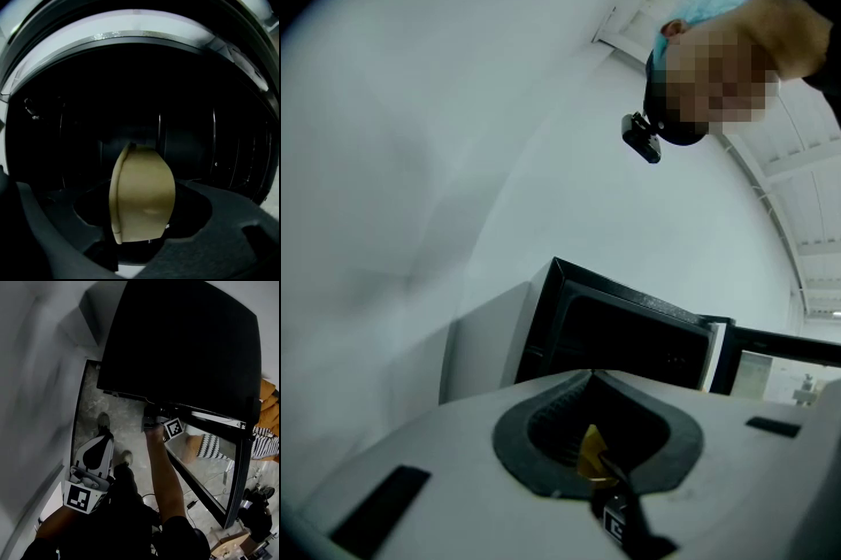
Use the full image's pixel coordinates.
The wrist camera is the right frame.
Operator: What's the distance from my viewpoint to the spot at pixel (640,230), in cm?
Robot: 62.4 cm
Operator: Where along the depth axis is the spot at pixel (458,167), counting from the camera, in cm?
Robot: 42.0 cm
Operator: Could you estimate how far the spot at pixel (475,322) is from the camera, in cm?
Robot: 46.6 cm
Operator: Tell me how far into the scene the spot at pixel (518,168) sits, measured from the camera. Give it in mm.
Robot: 508 mm
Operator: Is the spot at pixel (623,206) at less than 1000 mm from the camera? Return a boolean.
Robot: True
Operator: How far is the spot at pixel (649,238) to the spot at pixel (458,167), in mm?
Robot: 702 mm
